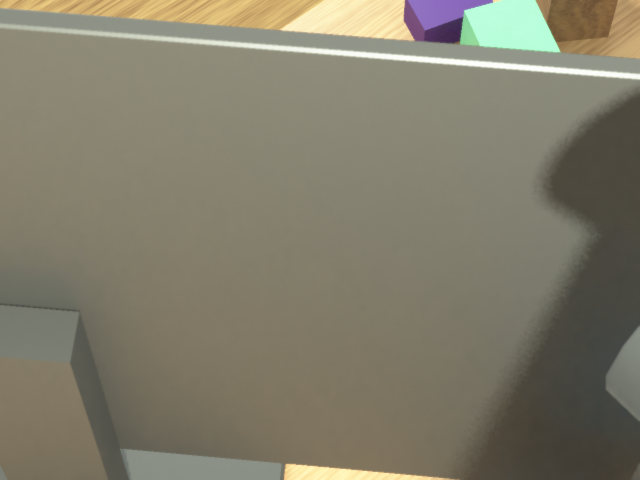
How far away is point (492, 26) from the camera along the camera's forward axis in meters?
1.070

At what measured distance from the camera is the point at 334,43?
53.3cm

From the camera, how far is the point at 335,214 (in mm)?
626

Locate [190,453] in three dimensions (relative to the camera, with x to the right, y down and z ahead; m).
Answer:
(-0.069, 0.114, 0.869)

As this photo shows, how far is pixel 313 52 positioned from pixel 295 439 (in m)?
0.345

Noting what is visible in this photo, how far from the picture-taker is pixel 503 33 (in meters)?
1.068

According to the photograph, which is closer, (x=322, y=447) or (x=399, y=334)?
(x=399, y=334)

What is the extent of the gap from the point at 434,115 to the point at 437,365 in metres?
0.207

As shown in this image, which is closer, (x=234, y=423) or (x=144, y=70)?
(x=144, y=70)

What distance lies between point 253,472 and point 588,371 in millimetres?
301

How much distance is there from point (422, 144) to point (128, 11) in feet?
5.385

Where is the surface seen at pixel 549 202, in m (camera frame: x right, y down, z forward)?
(0.085, -0.014, 0.602)

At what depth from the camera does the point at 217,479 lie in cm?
96.9

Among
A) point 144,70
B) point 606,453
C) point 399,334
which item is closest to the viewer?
point 144,70

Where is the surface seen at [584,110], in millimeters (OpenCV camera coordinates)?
(89, -43, 547)

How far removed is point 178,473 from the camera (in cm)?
97.1

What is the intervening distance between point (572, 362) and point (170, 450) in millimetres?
247

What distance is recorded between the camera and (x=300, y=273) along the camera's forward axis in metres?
0.672

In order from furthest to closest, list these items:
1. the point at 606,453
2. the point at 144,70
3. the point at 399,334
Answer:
the point at 606,453 > the point at 399,334 > the point at 144,70

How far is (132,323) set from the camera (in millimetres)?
731

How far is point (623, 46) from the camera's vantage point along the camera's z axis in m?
1.130
